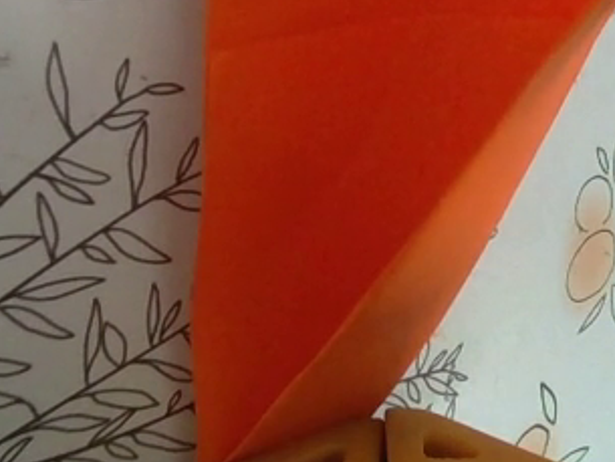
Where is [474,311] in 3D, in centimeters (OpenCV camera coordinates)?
(2.2, 1.0, 10.4)

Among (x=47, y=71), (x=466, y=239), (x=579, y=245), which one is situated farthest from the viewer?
(x=579, y=245)

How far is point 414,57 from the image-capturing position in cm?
7.1

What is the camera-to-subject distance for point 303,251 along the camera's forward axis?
0.249ft

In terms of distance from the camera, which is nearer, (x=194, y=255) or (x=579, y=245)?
(x=194, y=255)

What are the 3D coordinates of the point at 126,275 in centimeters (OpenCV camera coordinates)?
(-1.6, 0.4, 7.2)

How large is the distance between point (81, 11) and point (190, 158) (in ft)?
0.053

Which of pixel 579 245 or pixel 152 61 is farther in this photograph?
pixel 579 245

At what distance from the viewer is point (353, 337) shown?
0.081 meters

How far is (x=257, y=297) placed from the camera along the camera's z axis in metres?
0.077

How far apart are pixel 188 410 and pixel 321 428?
0.015 meters

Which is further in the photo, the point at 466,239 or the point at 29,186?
the point at 466,239

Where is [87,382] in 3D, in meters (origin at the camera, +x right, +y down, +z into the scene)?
(-0.019, 0.013, 0.073)

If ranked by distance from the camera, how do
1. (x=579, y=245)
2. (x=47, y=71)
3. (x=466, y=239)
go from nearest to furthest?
(x=47, y=71), (x=466, y=239), (x=579, y=245)

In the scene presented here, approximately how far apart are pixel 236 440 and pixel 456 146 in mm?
36

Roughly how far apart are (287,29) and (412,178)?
0.018 m

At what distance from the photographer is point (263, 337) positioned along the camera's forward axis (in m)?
0.078

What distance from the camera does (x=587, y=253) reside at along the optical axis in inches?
4.63

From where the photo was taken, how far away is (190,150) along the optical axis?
0.072 m

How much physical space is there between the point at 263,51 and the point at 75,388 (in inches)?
1.33

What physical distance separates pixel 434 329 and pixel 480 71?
1.43 inches

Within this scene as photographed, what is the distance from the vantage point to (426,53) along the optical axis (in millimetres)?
71

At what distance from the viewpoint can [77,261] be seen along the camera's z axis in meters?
0.069
